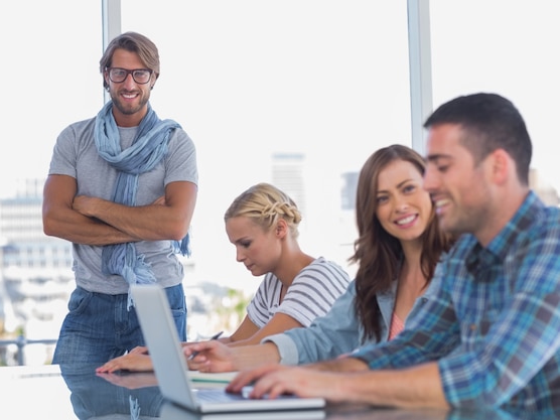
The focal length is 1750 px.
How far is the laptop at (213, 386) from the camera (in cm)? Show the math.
Edges: (132, 286), (323, 418)
True size ≈ 44.7 cm
Size in the image = √((323 - 132)² + (418 - 286)²) = 232 px
Depth = focal length × true size / size in the image = 1750 × 44.7 / 232 = 337.2 cm
